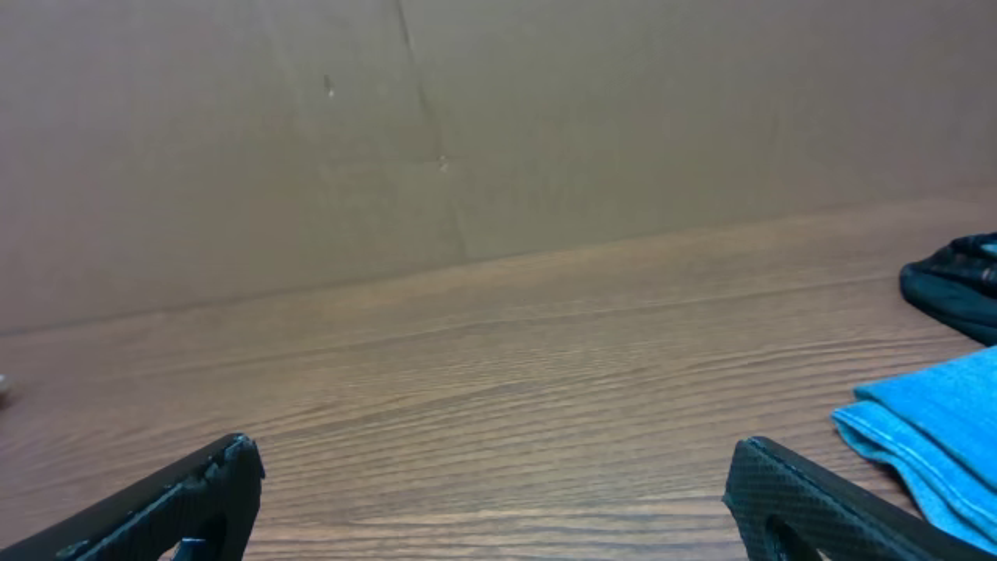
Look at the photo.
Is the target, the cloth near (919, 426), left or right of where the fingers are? right
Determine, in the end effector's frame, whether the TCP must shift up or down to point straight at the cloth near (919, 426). down
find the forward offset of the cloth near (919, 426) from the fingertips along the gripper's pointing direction 5.5 in
